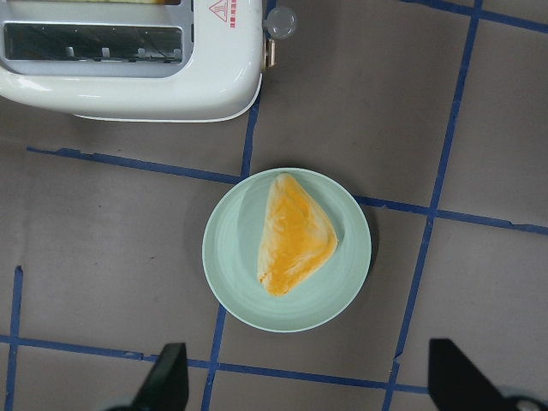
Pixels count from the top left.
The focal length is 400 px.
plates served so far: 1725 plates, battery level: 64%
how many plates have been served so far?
1725 plates

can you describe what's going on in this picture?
a pale green plate holding a golden, bread-like piece of food sits on a grey tiled surface with blue lines between the tiles. a white appliance with a clear-looking knob on its side is at the top left, and two dark, blurry gripper fingers poke in at the bottom.

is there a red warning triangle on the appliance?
yes, there's a small red triangle printed on its top.

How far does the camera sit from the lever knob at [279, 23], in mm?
Roughly 306 mm from the viewpoint.

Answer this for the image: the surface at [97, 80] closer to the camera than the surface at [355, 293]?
Yes

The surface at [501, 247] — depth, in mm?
Approximately 507 mm.

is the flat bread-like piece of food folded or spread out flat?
it looks folded over into a rough triangle.

